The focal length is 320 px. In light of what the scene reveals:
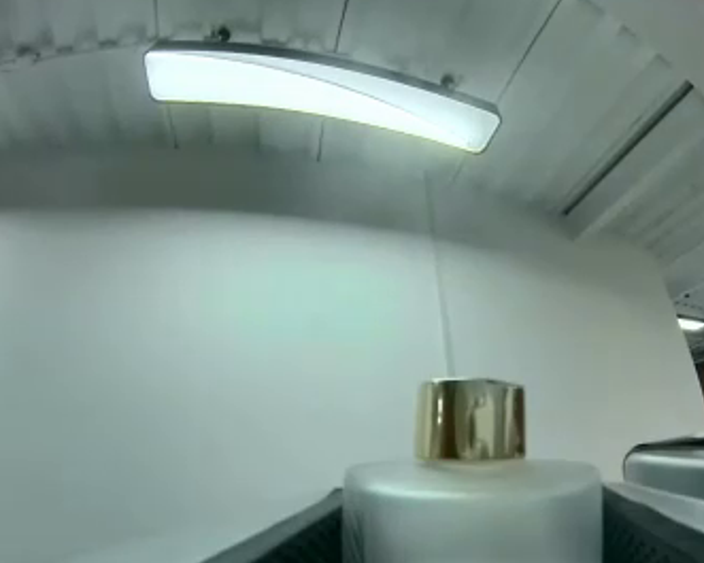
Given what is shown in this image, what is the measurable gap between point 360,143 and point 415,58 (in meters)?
0.469

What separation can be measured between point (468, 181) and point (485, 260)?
0.471m

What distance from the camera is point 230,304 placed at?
1209 mm

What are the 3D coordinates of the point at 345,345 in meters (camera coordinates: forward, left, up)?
(1.167, 0.028, -0.226)

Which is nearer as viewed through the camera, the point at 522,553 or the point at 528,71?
the point at 522,553

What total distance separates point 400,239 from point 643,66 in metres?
1.336

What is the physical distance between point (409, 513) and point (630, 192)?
6.518ft

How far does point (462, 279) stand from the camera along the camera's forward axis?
4.572 feet

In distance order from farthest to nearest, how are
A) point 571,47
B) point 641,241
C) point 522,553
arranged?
point 641,241, point 571,47, point 522,553

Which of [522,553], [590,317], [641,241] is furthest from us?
[641,241]

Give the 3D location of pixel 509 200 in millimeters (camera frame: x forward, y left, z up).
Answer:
(1712, -874, 503)

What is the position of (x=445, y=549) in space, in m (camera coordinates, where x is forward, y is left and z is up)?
(0.060, -0.018, -0.065)

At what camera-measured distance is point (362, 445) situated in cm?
97.4

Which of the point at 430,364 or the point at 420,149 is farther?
the point at 420,149

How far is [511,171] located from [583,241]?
29.01 inches

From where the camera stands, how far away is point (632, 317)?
1.432 m

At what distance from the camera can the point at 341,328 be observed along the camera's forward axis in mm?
1201

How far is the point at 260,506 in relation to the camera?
852mm

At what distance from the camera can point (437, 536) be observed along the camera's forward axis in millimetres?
61

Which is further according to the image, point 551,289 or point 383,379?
point 551,289

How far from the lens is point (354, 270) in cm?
134.7

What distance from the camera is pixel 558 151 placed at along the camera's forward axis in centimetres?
138.0

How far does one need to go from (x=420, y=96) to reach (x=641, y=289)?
1.930m
